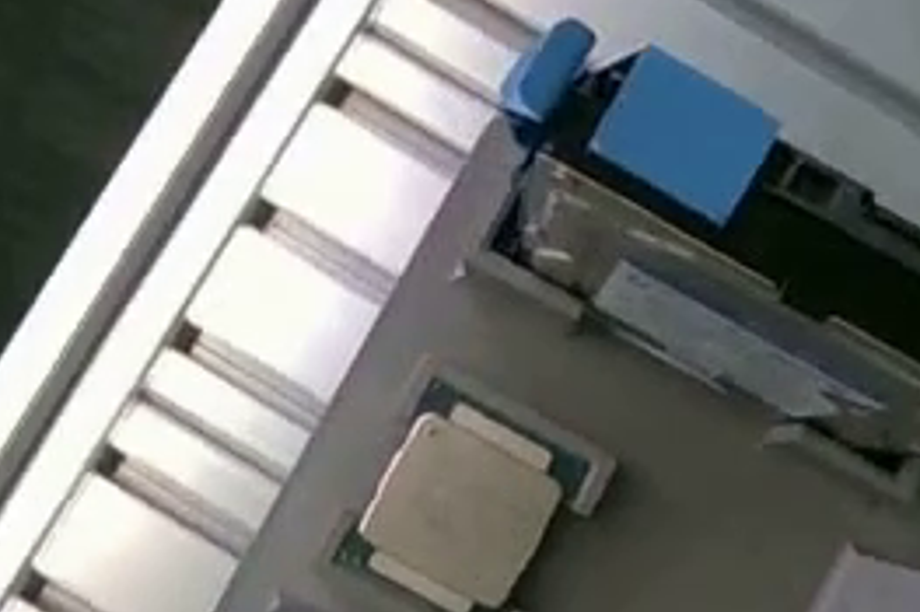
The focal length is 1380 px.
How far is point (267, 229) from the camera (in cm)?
39.0
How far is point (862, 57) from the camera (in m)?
0.387
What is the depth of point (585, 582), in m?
0.372
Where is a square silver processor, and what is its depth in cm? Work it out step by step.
Location: (463, 501)
Endpoints: (418, 592), (505, 428)
Size in pixels = √((505 - 418)² + (592 - 428)²) = 186 px
Real size ≈ 4.8 cm
Depth = focal length · real size / size in pixels = 1380 · 4.8 / 186 = 35.6 cm
